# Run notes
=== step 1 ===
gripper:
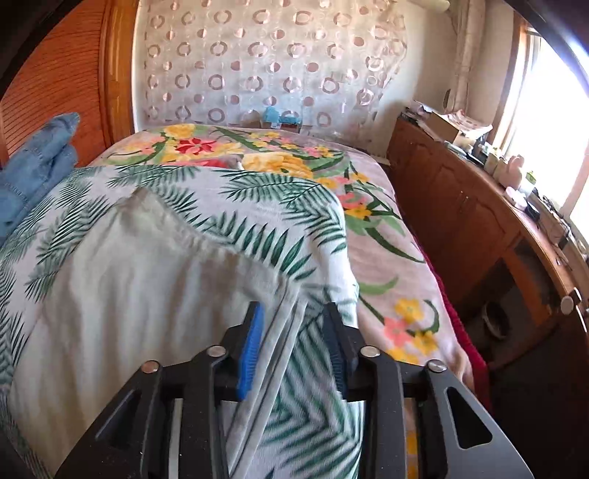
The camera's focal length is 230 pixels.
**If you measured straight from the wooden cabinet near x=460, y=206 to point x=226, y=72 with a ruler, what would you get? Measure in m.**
I get 1.94 m.

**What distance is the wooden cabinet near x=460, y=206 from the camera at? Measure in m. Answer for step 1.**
About 1.08 m.

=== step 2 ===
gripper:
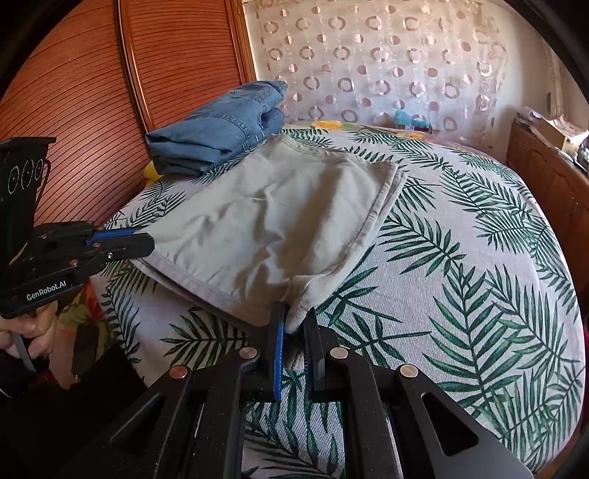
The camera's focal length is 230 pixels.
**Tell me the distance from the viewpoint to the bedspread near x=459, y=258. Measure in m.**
Roughly 0.17 m from the viewpoint.

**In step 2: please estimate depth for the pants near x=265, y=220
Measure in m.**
Roughly 0.22 m.

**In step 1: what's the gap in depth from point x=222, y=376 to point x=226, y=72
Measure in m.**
Point x=226, y=72 is farther by 1.37 m.

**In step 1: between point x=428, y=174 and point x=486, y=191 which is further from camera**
I think point x=428, y=174.

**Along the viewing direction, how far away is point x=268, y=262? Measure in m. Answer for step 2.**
Point x=268, y=262 sits about 0.18 m away.

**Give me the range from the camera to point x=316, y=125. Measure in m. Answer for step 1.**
Looks like 1.78 m.

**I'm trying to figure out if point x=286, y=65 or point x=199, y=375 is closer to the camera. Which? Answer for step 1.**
Looks like point x=199, y=375.

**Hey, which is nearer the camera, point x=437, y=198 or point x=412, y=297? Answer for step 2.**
point x=412, y=297

